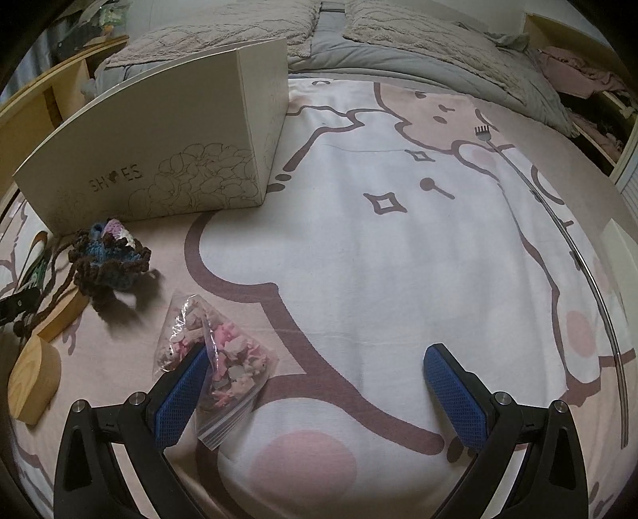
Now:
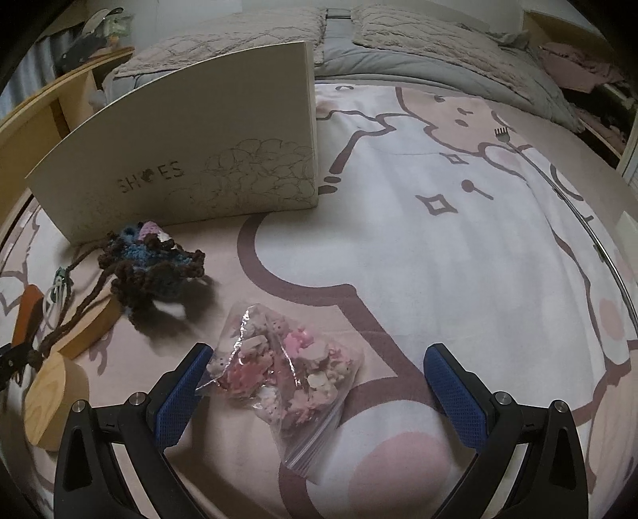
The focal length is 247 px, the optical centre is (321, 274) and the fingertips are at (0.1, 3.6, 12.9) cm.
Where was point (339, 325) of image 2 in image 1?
[259, 321]
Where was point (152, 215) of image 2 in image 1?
[119, 212]
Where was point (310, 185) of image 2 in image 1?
[253, 184]
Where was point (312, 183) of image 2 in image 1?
[255, 183]
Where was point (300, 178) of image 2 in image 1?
[243, 178]
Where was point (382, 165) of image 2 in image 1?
[335, 163]
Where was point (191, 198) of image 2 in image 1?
[150, 197]
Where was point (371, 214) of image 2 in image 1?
[310, 213]
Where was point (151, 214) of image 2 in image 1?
[118, 211]
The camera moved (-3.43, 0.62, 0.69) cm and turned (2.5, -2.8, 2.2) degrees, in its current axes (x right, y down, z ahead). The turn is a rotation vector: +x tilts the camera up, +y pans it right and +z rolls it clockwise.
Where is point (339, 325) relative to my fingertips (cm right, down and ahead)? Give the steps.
Match in image 1: (259, 321)
Lens distortion: small
Corrected for the turn = (259, 321) rotated by (-2.5, 2.8, -2.2) degrees = (273, 334)
Shift in x = 273 − 339 = -66 px
Pixels from centre = 273 − 321 = -48 px
Depth = (focal length × move right − pixels from centre × move ahead) ÷ shift = (247 × (-3.43) − (-48) × 0.69) ÷ (-66) = (-847.21 − (-33.12)) ÷ (-66) = -814.09 ÷ (-66) = 12.3 cm
Right of the camera = (x − centre x) × depth ÷ focal length = (339 − 321) × 12.3 ÷ 247 = 0.9 cm
Down from the camera = (y − centre y) × depth ÷ focal length = (325 − 274) × 12.3 ÷ 247 = 2.5 cm
From the fingertips = (right, down, depth) − fingertips = (0.9, 2.5, 12.3) − (0.1, 3.6, 12.9) = (0.8, -1.1, -0.6) cm
Would the fingertips close on that exact spot? maybe
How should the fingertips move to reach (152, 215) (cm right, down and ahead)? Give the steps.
Match in image 1: (119, 212)
Lens distortion: too large to triangulate
Estimated depth ≈ 16.0 cm
Right of the camera ≈ -13.5 cm
Down from the camera ≈ -4.7 cm
From the fingertips = (right, down, depth) − fingertips = (-13.5, -4.7, 16.0) − (0.1, 3.6, 12.9) = (-13.6, -8.3, 3.1) cm
Would the fingertips close on that exact spot? no
